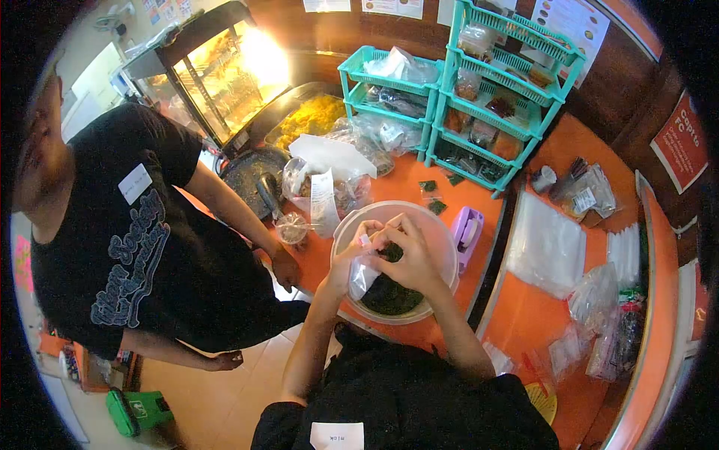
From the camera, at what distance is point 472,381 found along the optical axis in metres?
0.339

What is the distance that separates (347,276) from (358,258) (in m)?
0.036

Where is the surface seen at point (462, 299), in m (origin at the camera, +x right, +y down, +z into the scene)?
(0.300, 0.202, 0.638)

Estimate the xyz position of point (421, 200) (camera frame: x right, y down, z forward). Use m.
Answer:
(0.190, -0.107, 0.742)

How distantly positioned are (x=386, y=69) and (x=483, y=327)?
79.0 cm

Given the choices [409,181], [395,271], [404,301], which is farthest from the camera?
[409,181]

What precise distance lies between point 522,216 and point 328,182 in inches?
23.01

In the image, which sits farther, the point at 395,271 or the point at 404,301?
the point at 404,301

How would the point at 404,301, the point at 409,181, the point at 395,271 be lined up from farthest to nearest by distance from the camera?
the point at 409,181 > the point at 404,301 > the point at 395,271

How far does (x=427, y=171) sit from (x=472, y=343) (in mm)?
614

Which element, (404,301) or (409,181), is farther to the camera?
(409,181)

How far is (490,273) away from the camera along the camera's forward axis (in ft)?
2.109

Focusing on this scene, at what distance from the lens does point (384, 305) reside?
1.967 feet

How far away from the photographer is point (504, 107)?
1.736 feet

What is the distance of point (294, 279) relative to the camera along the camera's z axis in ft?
2.081

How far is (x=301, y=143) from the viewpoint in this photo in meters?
0.627

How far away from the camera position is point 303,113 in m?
0.870

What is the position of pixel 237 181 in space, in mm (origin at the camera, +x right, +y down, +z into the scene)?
(-493, -202, 786)

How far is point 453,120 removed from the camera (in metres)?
0.674

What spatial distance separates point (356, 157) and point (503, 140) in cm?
45.9

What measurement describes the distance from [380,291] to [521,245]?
419mm

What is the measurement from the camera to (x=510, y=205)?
0.715m
